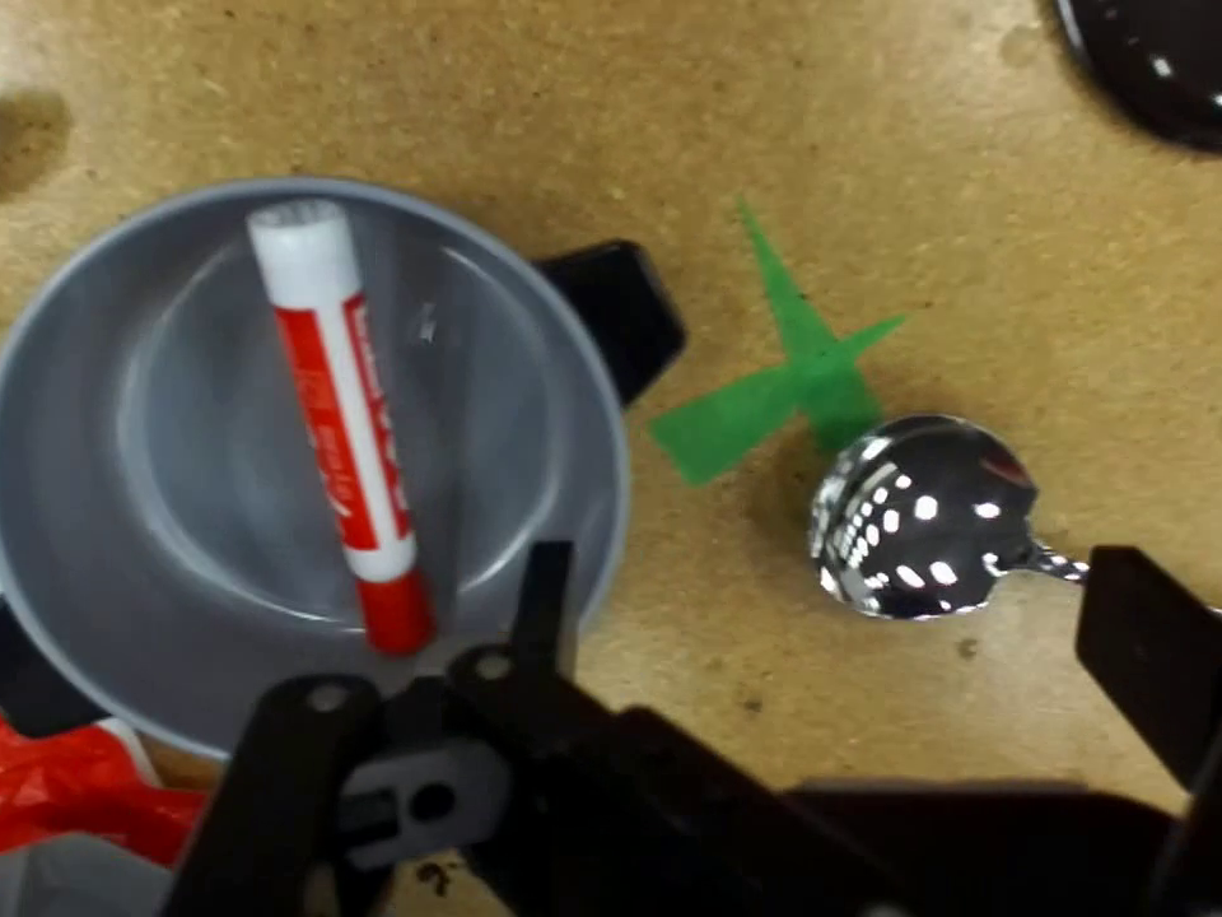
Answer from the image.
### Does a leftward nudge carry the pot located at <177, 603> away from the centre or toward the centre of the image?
Away from the centre

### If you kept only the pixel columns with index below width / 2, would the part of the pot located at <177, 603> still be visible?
Yes

